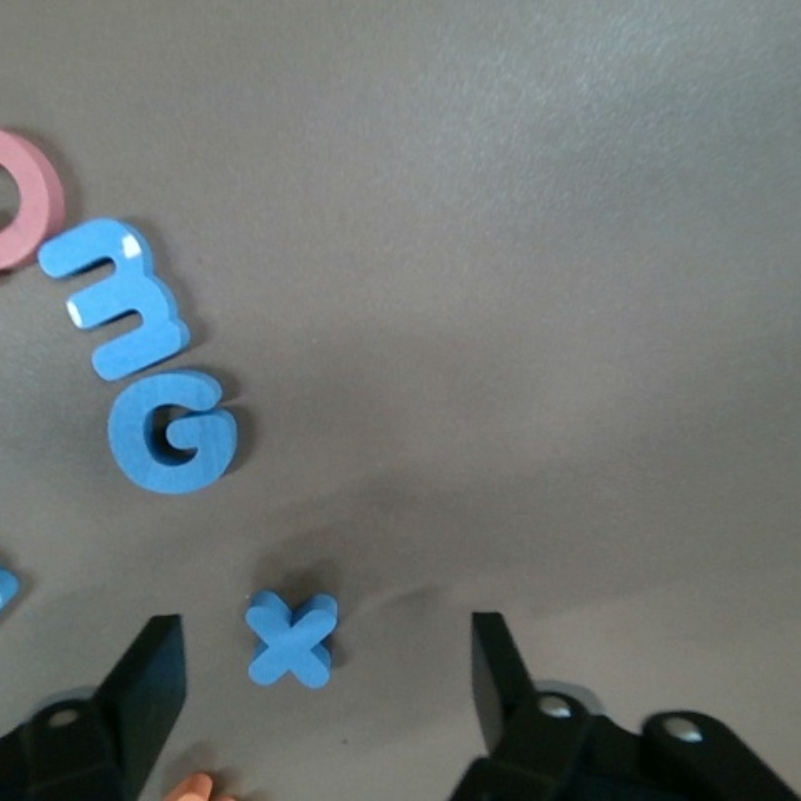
Suppose the blue foam letter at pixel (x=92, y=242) gets bumped rightward in the photo. Does that move it toward the centre? Answer: Yes.
Which side edge of the image, left or right, would the blue foam letter reach first if pushed sideways along the shortest route out? Answer: Left.
